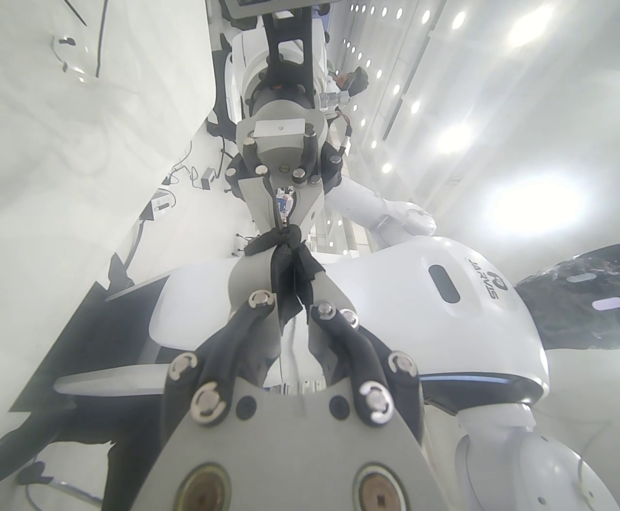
What's the distance from my viewpoint to the spot at (338, 275), in metres? -> 0.407
between the spot at (456, 230) and the spot at (99, 16) which is further from camera -> spot at (456, 230)
Relative to the camera, is the spot at (279, 172) farther off than the spot at (496, 33)? -> no
Work out how far the spot at (193, 53) is from the camera's viewpoint. In metres, please. -> 0.442
